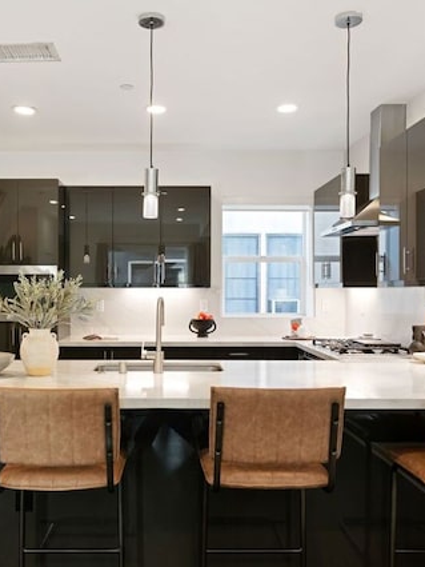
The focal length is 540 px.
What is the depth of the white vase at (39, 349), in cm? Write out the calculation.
Edge pixels: (39, 328), (39, 376)
Real span ≈ 22.3 cm
Apparent span = 376 − 328 = 48 px
Distance from the camera = focal length × real span ÷ apparent span = 540 × 22.3 ÷ 48 = 250.9 cm
